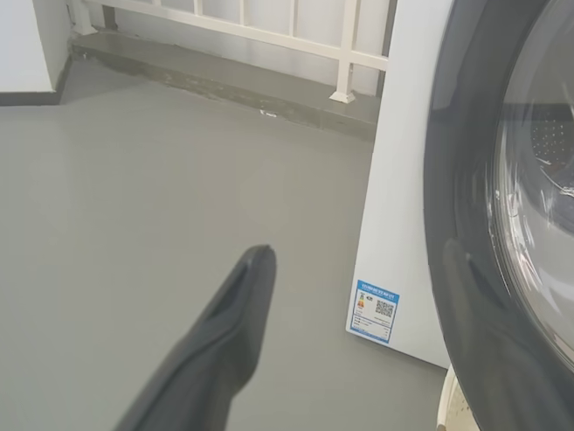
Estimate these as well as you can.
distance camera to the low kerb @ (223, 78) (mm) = 1346
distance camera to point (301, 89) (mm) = 1297
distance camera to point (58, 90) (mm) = 1446
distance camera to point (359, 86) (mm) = 1234
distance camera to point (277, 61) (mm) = 1340
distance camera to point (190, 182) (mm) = 1063
